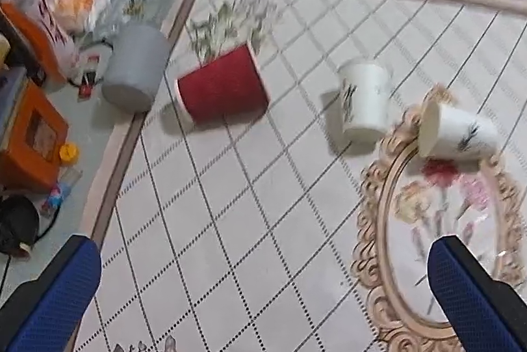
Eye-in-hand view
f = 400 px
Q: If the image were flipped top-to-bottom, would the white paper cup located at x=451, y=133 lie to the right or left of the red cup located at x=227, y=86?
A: right
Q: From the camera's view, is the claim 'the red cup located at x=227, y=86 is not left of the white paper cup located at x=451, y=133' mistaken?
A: yes
